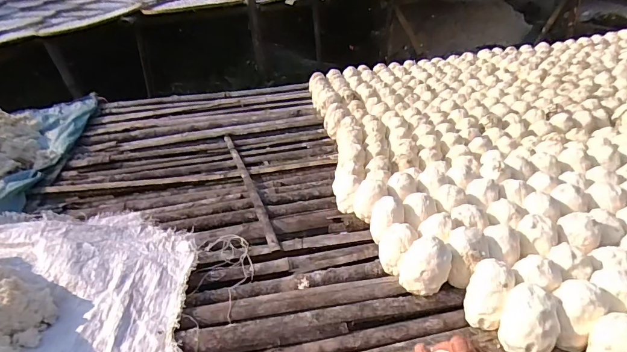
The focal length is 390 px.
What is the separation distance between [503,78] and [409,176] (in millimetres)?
859

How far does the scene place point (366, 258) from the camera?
83.5cm

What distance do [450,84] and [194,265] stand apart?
46.47 inches

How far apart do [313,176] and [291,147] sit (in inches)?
8.89

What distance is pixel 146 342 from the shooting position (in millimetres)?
670

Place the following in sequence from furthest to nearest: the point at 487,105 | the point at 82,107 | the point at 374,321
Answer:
the point at 82,107 → the point at 487,105 → the point at 374,321

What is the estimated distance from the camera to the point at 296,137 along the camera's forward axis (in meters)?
1.44

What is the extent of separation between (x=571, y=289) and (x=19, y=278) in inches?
38.94

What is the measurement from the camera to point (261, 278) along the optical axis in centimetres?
81.0

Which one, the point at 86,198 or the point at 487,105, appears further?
the point at 487,105

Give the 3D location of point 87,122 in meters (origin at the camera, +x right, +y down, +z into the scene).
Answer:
(-0.899, -0.212, 1.530)

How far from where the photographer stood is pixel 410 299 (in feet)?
2.36

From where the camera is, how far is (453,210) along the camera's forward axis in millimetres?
818

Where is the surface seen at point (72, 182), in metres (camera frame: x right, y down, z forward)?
(-0.746, 0.021, 1.192)

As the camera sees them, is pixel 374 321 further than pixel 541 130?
No

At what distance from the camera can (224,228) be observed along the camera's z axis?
0.95 meters

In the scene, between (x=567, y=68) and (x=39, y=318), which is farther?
(x=567, y=68)

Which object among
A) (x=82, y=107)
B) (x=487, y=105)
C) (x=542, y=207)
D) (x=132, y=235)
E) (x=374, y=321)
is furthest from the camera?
(x=82, y=107)

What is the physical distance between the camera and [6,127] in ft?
4.61

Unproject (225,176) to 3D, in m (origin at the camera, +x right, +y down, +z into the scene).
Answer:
(-0.269, 0.001, 1.183)

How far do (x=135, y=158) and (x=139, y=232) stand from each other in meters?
0.50

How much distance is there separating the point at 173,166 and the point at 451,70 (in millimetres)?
1189

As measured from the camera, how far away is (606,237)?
745mm
